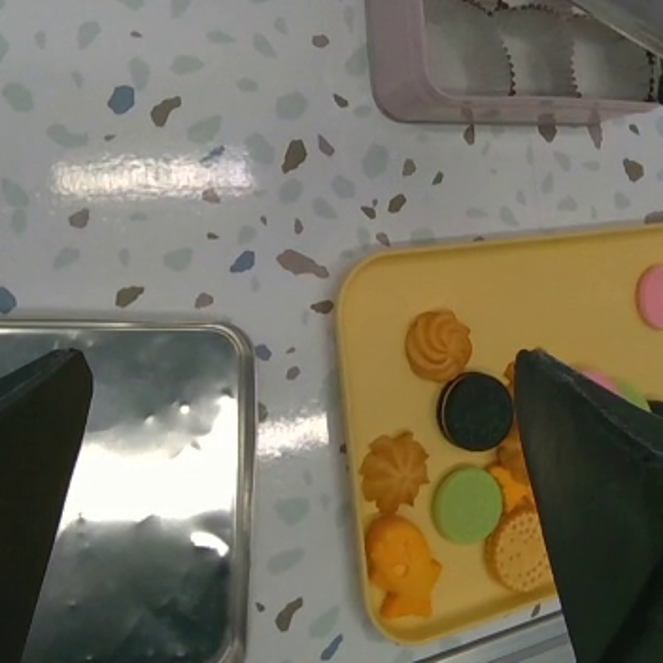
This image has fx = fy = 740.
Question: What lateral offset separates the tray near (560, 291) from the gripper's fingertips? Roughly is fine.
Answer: right: 151mm

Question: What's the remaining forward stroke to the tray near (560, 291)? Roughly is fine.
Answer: about 209mm

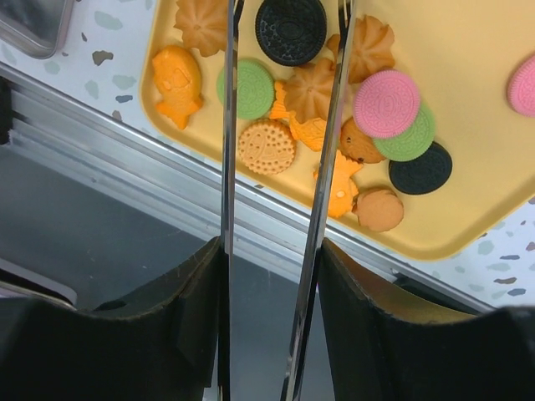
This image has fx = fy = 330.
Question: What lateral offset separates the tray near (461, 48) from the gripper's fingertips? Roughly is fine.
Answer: right: 122mm

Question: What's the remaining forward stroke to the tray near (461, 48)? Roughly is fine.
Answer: about 130mm

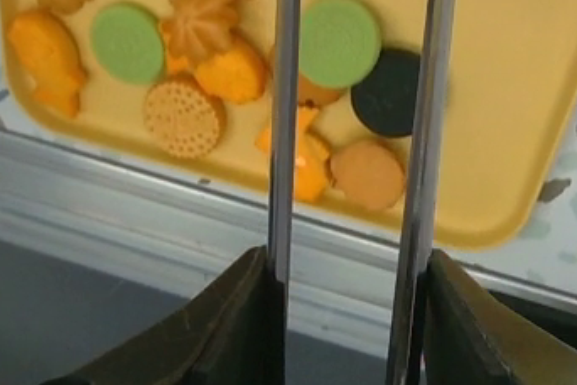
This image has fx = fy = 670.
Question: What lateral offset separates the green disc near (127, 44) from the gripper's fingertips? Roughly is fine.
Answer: left: 120mm

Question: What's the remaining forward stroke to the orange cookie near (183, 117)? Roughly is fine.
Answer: about 181mm

